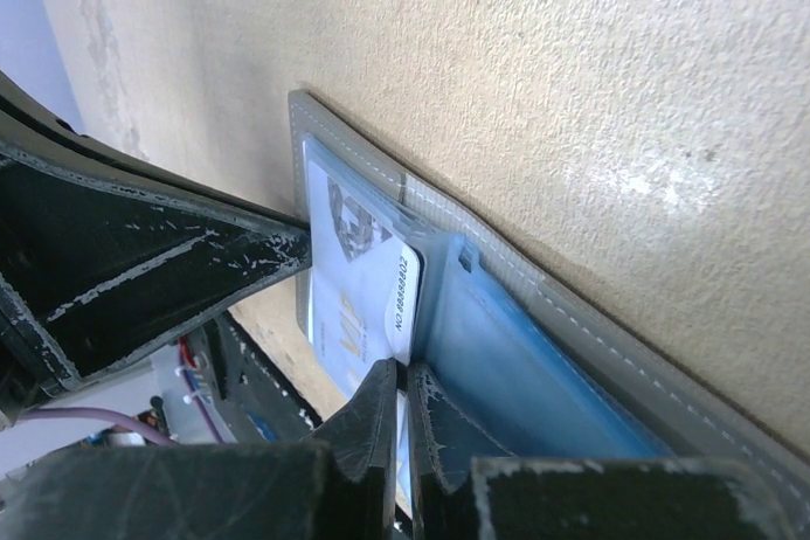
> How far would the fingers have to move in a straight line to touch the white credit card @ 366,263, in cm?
3.5 cm
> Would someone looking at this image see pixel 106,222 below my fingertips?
no
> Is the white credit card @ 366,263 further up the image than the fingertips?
yes
